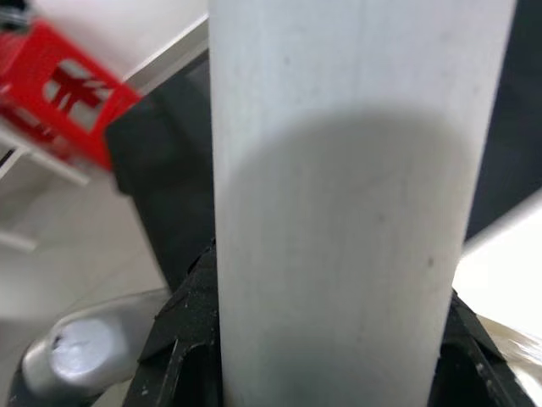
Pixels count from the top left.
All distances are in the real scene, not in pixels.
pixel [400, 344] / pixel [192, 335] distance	1.4 inches
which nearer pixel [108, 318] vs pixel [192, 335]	pixel [192, 335]
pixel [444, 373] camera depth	2.5 inches
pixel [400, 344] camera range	2.2 inches
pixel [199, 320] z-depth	2.5 inches
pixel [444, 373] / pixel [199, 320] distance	1.8 inches
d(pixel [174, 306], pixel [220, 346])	0.5 inches
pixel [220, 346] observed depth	2.4 inches
